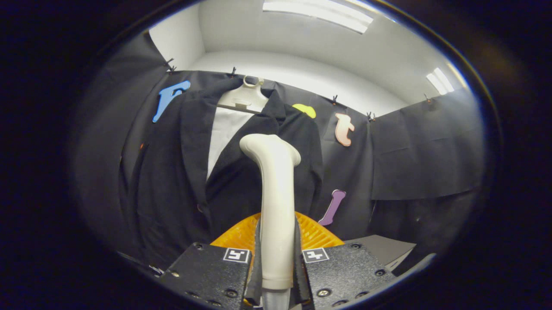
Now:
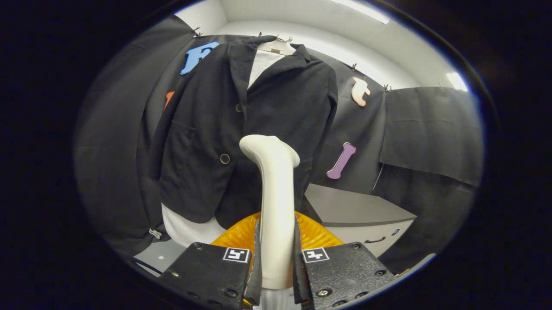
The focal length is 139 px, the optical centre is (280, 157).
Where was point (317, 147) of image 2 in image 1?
hidden
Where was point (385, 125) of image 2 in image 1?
[373, 160]
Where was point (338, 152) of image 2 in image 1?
[328, 201]
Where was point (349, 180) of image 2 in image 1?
[342, 223]
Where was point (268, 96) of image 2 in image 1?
[233, 189]
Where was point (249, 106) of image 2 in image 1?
[211, 206]
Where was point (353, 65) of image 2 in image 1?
[334, 98]
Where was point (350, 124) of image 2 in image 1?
[337, 168]
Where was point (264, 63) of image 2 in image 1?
[225, 133]
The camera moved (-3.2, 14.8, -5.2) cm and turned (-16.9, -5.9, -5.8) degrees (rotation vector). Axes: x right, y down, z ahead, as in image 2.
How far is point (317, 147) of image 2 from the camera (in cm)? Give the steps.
In image 1: hidden, so can't triangulate
Estimated depth ≈ 34.9 cm
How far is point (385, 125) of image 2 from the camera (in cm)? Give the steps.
In image 1: (373, 160)
Lens distortion: too large to triangulate
Estimated depth ≈ 85.2 cm
